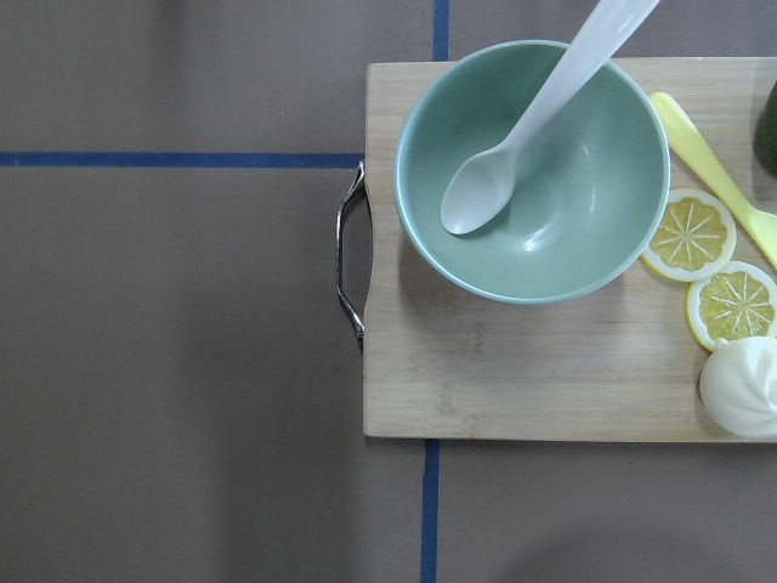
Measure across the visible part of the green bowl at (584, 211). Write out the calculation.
Actual size ≈ 13.4 cm
Edge pixels: (532, 41), (532, 303)
Size in the image = 303 − 41 = 262 px
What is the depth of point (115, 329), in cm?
37.6
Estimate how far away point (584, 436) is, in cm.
34.4
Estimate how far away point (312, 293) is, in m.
0.370
